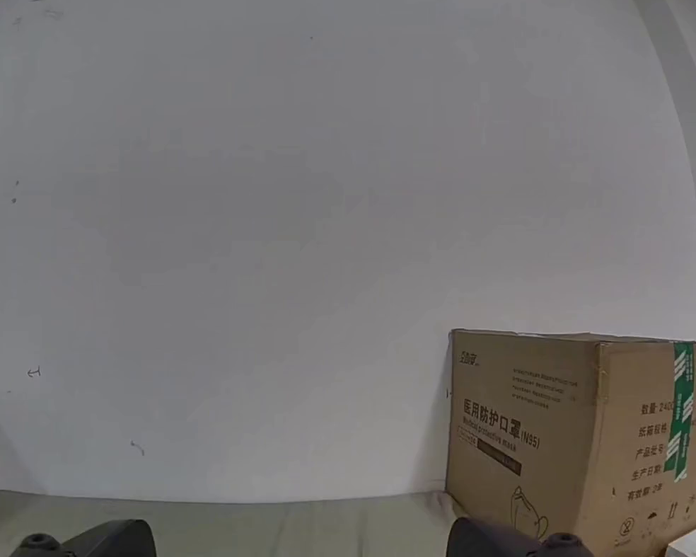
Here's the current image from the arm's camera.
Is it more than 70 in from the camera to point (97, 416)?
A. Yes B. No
B
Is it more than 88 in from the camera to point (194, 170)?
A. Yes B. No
B
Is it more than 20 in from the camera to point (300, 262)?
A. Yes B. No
A
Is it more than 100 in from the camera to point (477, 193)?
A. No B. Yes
A
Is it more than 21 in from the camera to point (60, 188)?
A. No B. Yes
B
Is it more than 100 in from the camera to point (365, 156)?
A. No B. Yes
A
